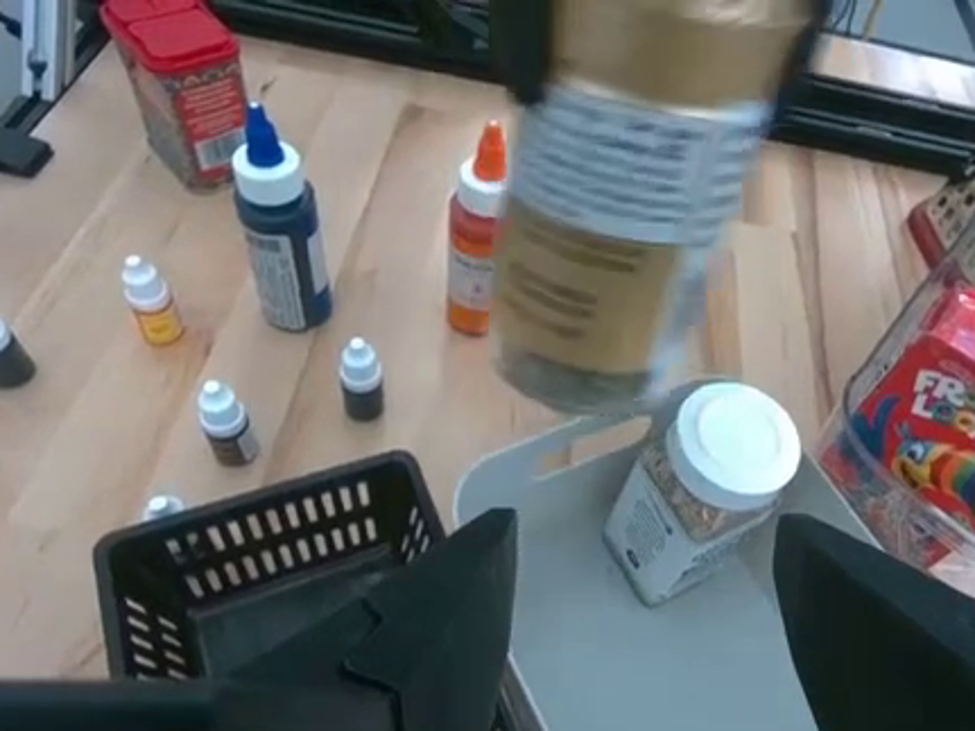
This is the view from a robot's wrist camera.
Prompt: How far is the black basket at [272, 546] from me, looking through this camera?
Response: 28 cm

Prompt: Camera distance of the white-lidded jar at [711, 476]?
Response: 24 cm

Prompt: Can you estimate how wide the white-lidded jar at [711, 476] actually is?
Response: 5 cm

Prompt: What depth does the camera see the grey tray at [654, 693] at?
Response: 30 cm

